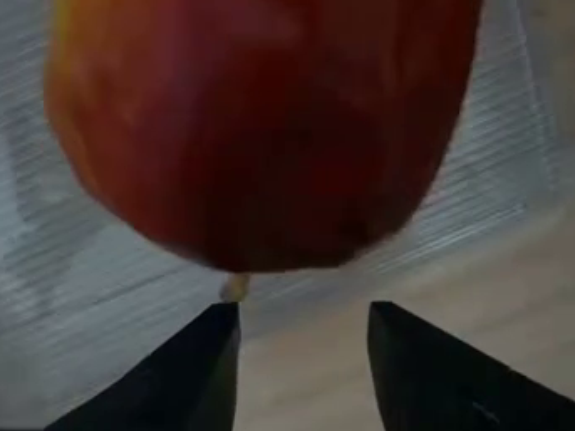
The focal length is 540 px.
pixel (497, 9) z-depth:
14.1 cm
front-most of the apple at (267, 86), pixel (17, 415):
the apple at (267, 86)
pixel (114, 244) camera depth:
14.2 cm
pixel (503, 290) range from camera:
17.1 cm
